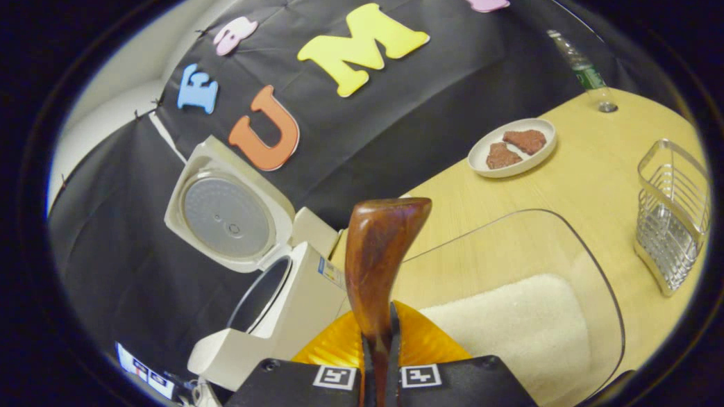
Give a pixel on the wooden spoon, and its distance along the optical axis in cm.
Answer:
[379,262], 8.4 cm

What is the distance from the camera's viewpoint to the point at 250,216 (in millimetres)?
344

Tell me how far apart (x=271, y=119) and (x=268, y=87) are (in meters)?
0.14

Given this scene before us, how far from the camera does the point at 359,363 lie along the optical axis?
0.235ft

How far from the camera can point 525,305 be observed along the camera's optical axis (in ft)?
0.46

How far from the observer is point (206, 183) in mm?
305

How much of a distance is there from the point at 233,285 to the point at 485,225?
3.357 feet

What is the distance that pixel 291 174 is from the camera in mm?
765

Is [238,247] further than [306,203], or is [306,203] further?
[306,203]

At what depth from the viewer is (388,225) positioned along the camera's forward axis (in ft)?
0.27

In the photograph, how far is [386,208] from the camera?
0.08m

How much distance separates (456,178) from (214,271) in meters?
1.04

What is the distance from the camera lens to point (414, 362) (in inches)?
2.72

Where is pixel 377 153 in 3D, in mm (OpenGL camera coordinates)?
(47, 174, -669)

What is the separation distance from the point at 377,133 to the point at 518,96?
451 mm

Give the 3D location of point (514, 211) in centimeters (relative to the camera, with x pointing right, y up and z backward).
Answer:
(23.0, -1.0, -27.9)

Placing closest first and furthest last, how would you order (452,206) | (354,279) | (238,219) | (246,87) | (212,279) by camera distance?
(354,279)
(238,219)
(452,206)
(246,87)
(212,279)

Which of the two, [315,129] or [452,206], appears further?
[315,129]
